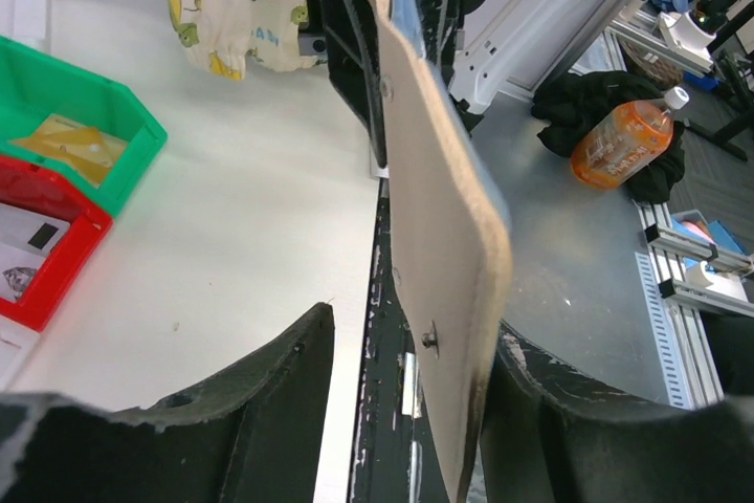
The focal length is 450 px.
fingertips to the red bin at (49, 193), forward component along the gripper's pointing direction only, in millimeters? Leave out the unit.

214

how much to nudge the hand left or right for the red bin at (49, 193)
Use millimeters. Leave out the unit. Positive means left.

311

